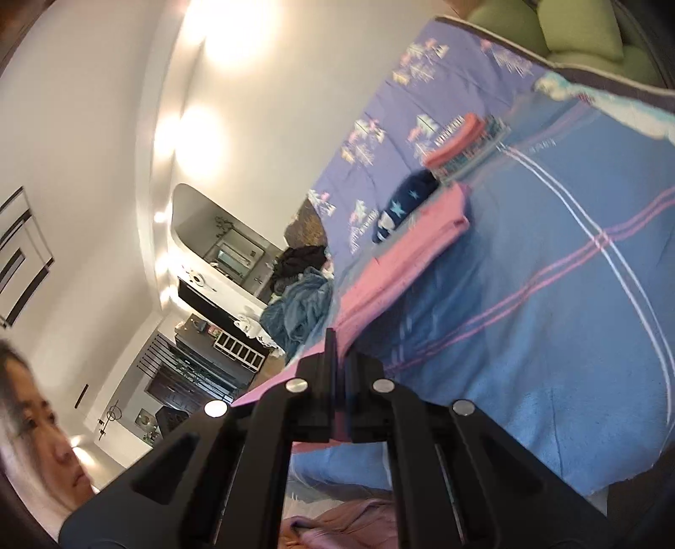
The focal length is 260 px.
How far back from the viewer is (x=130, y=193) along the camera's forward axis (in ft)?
7.061

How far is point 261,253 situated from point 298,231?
2.809m

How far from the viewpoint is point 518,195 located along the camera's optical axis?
31.2cm

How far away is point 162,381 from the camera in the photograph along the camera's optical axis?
4.145m

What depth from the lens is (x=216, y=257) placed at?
4146mm

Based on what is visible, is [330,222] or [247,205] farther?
[247,205]

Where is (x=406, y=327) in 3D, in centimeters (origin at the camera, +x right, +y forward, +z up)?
(10.4, 37.5, -8.9)

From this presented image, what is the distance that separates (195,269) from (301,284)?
2678mm

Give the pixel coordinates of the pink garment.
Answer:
[405, 254]

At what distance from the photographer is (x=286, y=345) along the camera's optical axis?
143.9cm

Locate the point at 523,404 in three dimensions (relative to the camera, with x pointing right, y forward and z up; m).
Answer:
(0.151, 0.150, -0.111)

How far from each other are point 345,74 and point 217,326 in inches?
178.96

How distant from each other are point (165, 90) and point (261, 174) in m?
1.127

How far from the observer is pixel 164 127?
1.631 meters

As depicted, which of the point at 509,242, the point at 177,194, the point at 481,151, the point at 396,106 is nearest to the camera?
the point at 509,242

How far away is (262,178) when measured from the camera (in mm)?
1979

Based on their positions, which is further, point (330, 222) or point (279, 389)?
point (330, 222)

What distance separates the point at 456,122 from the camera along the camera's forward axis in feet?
2.820
